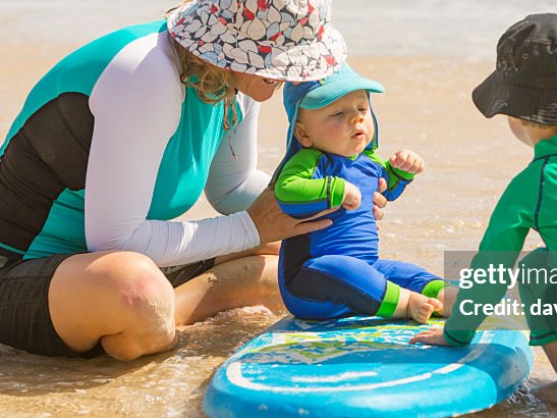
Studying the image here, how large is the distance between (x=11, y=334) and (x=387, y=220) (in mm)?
1964

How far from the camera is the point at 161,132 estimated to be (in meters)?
3.11

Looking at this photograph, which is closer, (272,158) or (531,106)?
(531,106)

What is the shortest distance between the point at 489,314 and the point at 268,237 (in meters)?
0.77

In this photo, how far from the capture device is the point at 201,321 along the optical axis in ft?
12.8

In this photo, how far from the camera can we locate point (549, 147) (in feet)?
9.51

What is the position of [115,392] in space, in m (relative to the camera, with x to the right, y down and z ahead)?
(-0.45, 0.50, 3.24)

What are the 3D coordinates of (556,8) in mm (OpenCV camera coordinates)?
(2557, -1841, 10560)

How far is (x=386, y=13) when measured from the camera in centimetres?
1084

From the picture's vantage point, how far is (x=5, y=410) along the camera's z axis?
123 inches

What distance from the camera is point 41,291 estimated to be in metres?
3.33

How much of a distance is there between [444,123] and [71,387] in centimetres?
384

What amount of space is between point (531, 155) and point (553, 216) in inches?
116

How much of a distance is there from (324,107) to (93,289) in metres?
0.83

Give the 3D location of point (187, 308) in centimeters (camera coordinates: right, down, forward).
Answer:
(-29, 32, 382)

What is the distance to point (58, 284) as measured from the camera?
3282mm

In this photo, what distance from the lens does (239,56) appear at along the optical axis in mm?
3025

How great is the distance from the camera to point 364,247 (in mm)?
3488

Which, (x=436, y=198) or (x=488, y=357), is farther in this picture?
(x=436, y=198)

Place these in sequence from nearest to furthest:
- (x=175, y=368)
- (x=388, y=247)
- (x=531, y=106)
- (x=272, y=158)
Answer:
(x=531, y=106)
(x=175, y=368)
(x=388, y=247)
(x=272, y=158)

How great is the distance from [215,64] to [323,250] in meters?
0.73

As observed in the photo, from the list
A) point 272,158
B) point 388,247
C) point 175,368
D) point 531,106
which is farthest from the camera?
point 272,158
